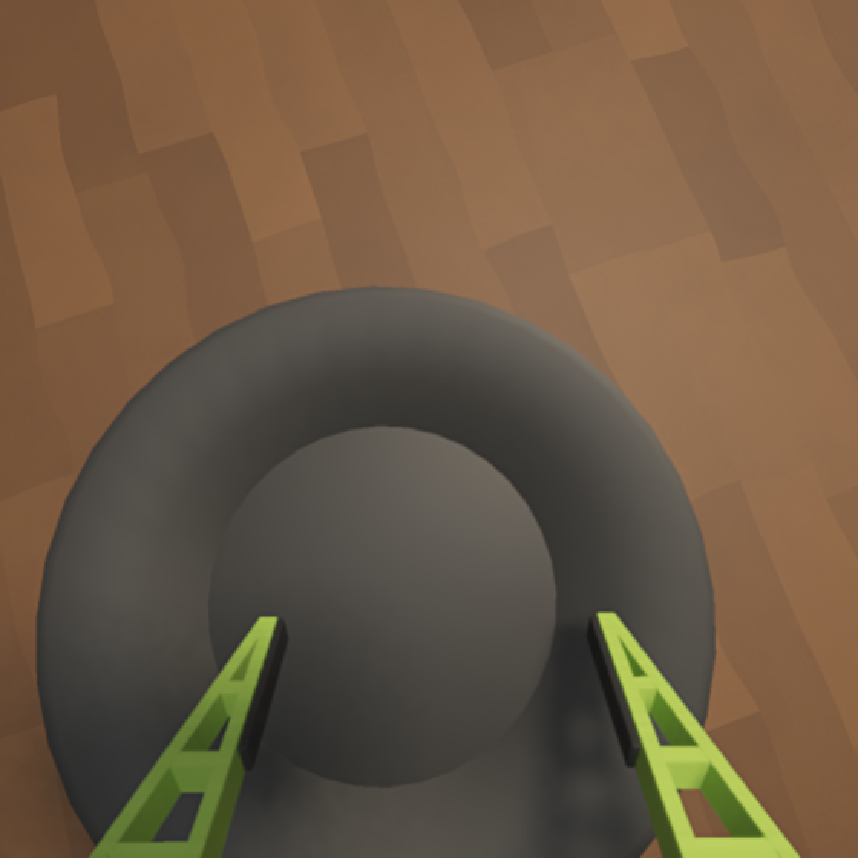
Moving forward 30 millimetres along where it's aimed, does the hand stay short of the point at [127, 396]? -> Yes
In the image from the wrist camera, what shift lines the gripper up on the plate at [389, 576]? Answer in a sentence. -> To aim the arm at the plate, jog it 13 millimetres left and 0 millimetres up.
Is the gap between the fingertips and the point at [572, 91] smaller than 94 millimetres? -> No
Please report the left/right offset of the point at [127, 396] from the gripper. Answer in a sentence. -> The horizontal offset in the image from the tool tip to the point at [127, 396] is 90 millimetres left.
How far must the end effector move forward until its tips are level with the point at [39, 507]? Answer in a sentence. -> In the gripper's forward direction, the gap from the tips to the point at [39, 507] measures 30 millimetres.
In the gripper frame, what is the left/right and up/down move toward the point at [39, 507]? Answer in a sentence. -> Centering the claw on the point at [39, 507] means moving it 112 millimetres left and 13 millimetres up.
